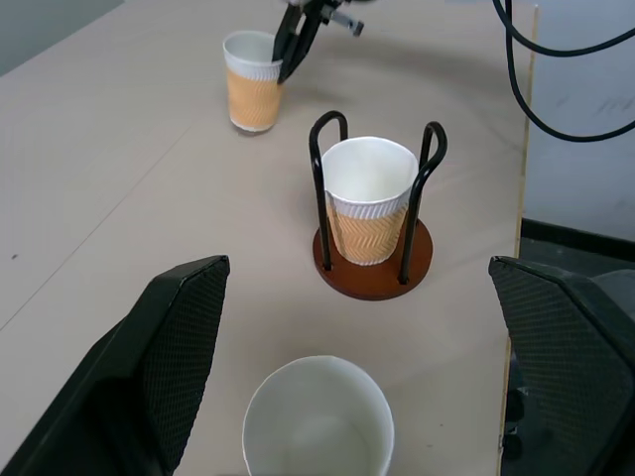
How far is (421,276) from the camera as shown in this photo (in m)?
0.324

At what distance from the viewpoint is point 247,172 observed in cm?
43.0

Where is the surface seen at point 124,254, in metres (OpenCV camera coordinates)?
(-0.187, 0.014, 0.378)

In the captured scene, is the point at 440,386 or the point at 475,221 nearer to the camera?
the point at 440,386

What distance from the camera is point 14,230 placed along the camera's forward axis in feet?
1.358

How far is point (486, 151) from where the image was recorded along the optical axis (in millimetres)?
417

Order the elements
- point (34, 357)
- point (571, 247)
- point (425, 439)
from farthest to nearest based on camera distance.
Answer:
point (571, 247) → point (34, 357) → point (425, 439)

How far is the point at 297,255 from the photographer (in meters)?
0.357

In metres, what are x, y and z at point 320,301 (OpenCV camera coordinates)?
(0.003, 0.052, 0.326)

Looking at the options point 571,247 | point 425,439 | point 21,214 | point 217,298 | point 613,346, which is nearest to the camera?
point 613,346

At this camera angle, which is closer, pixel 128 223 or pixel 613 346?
pixel 613 346

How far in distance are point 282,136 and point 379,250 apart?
0.706 feet

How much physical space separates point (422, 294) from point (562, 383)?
25.1 centimetres

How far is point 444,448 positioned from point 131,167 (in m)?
0.426

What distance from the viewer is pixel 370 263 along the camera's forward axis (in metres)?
0.332

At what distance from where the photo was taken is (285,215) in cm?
38.6

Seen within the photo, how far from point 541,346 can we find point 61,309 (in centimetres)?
38.7

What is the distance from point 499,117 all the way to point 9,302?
21.34 inches

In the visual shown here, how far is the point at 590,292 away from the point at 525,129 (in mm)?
422

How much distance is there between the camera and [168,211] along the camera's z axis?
406 millimetres

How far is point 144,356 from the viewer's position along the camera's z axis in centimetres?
6.1

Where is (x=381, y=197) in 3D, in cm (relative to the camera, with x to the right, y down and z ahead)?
(4.9, -3.2, 30.1)

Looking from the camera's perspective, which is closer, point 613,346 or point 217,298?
point 613,346
